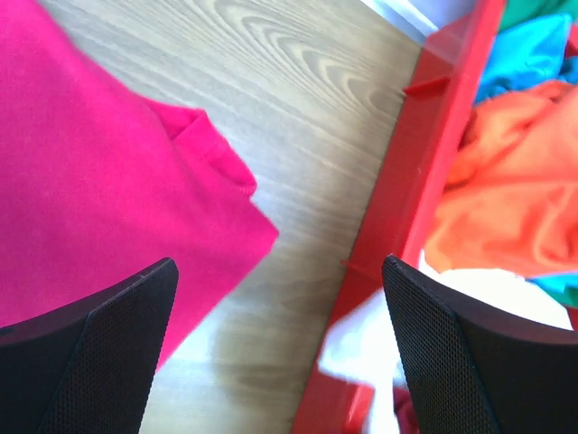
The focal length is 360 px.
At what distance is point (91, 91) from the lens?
0.20 metres

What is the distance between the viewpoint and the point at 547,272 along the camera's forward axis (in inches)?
10.49

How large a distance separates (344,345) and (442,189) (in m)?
0.11

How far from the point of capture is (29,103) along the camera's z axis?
0.604 feet

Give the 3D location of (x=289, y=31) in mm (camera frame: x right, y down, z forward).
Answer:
(-1, -132, 248)

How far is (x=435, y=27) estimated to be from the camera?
29.2cm

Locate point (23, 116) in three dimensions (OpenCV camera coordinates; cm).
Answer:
(-14.0, -5.4, 18.4)

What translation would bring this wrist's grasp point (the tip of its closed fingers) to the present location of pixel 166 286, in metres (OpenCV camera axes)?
(-0.042, 0.006, -0.013)

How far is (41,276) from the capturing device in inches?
7.77

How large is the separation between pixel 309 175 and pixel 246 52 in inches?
3.76

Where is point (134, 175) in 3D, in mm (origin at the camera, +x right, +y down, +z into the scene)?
(-93, -25, 208)

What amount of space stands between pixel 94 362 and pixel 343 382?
18.8 cm

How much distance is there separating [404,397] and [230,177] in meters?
0.18

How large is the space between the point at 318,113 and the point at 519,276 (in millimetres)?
219

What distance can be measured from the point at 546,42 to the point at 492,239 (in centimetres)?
13.4

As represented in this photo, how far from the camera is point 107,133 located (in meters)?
0.20

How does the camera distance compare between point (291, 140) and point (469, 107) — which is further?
point (291, 140)

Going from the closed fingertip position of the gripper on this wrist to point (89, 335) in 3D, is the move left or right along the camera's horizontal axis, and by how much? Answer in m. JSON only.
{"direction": "left", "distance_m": 0.043}

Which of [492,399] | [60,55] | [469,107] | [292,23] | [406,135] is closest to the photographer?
[492,399]

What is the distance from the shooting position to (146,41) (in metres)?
0.21

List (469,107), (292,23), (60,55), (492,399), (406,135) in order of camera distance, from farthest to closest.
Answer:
(406,135), (292,23), (469,107), (60,55), (492,399)

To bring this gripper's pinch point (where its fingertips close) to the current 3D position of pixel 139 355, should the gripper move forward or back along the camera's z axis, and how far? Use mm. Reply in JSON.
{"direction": "back", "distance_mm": 37}

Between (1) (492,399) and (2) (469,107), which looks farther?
(2) (469,107)

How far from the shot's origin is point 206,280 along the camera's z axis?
0.22m

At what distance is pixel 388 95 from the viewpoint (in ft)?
0.95

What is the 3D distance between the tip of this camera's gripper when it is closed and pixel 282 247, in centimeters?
11.7
